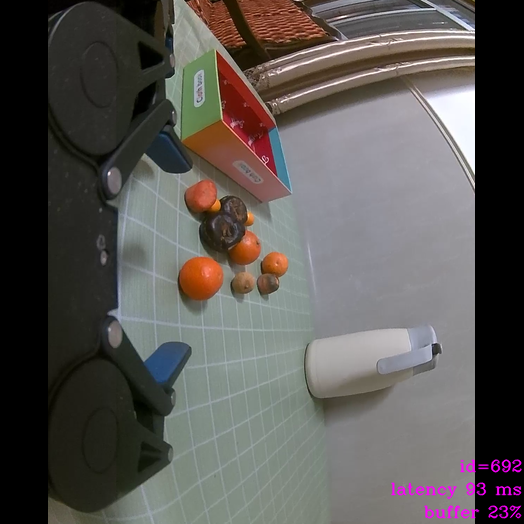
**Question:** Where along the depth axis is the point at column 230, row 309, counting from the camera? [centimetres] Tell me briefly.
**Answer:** Around 29.9 centimeters.

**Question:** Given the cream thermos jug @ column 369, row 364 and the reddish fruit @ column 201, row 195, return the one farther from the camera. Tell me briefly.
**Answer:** The farther one is the cream thermos jug.

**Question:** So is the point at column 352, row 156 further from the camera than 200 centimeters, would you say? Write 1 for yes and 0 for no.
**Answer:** 0

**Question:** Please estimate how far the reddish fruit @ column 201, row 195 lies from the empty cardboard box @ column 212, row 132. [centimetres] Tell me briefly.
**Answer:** roughly 7.9 centimeters

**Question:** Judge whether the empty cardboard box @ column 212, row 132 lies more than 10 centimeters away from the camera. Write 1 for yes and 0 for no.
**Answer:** 1

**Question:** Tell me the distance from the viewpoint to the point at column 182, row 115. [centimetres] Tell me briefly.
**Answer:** I'd say 27.9 centimeters.

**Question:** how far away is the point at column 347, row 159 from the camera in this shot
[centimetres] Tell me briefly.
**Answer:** Its depth is about 72.1 centimeters.

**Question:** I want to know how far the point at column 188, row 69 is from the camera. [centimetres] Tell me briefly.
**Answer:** Close to 29.7 centimeters.

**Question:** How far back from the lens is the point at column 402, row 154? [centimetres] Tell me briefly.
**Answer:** That's 64.8 centimeters.

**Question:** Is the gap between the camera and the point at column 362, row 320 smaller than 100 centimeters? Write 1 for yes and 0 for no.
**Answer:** 1

